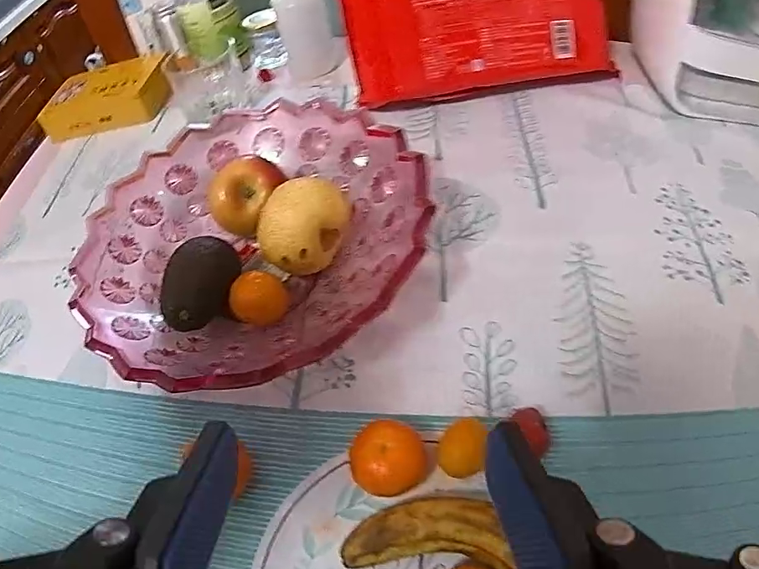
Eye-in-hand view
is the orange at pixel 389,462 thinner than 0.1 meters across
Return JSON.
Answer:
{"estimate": true}
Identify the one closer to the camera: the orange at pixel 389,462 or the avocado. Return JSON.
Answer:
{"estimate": "orange"}
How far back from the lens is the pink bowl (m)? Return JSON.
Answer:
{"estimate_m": 0.417}
